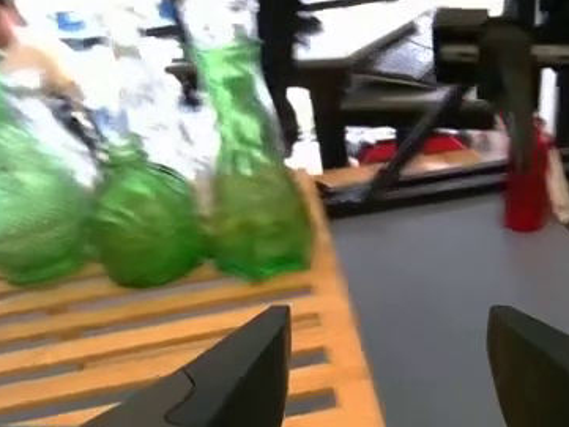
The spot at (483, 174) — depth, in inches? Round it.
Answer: About 29in
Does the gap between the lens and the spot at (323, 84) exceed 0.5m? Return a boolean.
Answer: True
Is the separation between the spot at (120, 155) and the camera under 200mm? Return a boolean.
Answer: False
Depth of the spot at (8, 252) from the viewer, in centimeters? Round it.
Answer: About 31cm
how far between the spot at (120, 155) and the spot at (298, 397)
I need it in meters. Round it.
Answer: About 0.17m
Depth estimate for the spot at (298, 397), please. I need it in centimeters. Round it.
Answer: About 22cm
